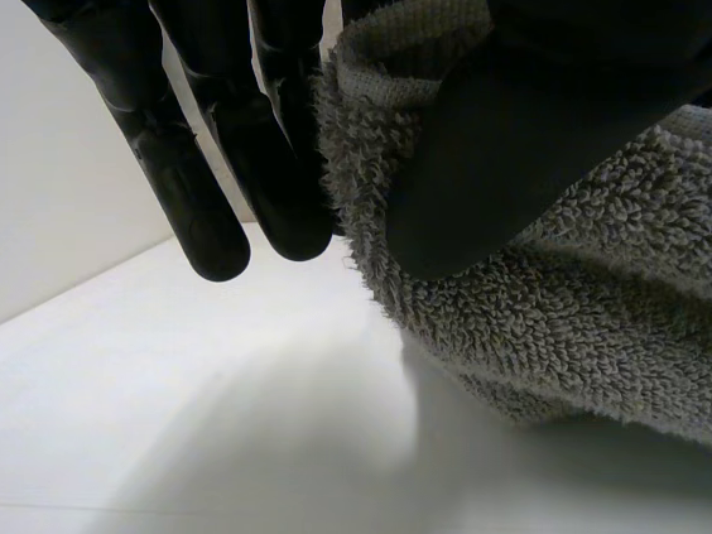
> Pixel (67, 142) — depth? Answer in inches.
Estimated at 19.0 in.
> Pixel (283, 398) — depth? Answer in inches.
Estimated at 9.5 in.
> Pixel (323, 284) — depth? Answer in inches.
Estimated at 16.1 in.
